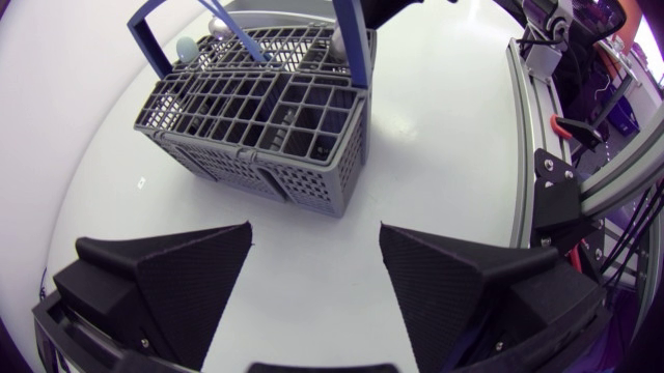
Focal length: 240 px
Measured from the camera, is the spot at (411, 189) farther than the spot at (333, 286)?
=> Yes.
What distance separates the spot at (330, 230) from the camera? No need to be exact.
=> I'd say 23 centimeters.
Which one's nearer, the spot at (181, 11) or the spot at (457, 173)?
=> The spot at (457, 173) is closest.
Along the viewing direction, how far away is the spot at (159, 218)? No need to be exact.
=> It's about 27 centimeters away.
